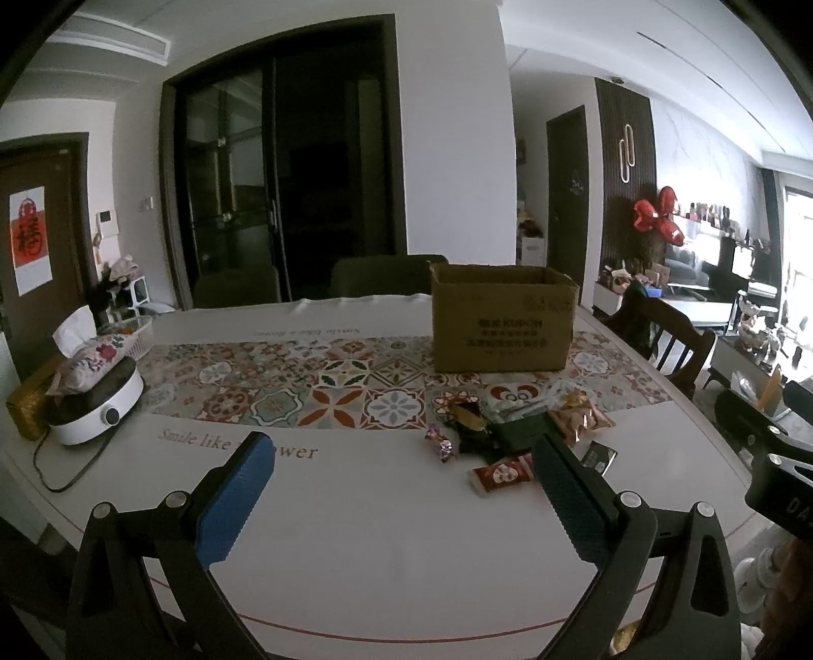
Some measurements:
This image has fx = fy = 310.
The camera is twenty-seven centimetres above the table.
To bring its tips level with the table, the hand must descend eighteen centimetres.
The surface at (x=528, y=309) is eleven centimetres above the table.
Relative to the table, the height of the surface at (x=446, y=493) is zero centimetres.
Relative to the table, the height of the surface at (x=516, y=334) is seven centimetres.
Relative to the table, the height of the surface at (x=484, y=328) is eight centimetres.
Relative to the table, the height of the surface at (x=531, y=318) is ten centimetres.
